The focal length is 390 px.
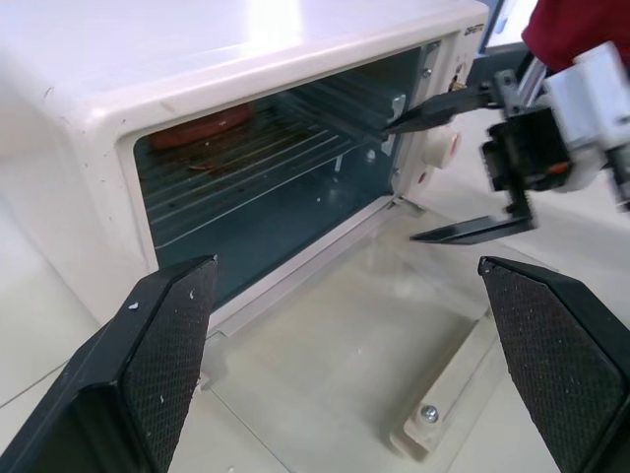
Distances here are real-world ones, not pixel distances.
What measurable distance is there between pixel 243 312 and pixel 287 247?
0.073 metres

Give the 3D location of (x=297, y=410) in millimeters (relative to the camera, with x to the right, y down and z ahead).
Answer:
(-11, 109, 243)

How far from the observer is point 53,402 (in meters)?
0.055

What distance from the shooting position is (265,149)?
0.314 meters

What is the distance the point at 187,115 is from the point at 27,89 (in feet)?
0.187

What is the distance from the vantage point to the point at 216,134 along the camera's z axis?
32.5 centimetres

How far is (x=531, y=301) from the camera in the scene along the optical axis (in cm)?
8.1

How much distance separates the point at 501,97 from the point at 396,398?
0.203 metres

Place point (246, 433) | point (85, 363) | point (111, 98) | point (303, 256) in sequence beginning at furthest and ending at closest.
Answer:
point (303, 256) → point (246, 433) → point (111, 98) → point (85, 363)

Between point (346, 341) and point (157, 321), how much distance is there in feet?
0.751

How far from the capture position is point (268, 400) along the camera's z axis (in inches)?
9.68

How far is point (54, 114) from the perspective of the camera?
131 mm

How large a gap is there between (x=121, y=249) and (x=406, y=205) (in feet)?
0.953

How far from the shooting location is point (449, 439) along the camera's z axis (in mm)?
239

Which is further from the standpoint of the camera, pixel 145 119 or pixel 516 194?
pixel 516 194

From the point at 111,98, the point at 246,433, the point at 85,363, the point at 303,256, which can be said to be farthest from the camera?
the point at 303,256

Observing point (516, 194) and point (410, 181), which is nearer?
point (516, 194)

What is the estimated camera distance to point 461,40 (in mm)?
288

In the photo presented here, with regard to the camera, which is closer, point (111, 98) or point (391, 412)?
point (111, 98)

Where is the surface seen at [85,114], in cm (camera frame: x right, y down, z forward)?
(-7.5, -4.0, 12.5)

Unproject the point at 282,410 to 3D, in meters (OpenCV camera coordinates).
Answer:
(-0.021, 0.109, 0.242)

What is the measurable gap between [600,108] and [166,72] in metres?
0.190

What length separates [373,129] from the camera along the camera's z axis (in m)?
0.346
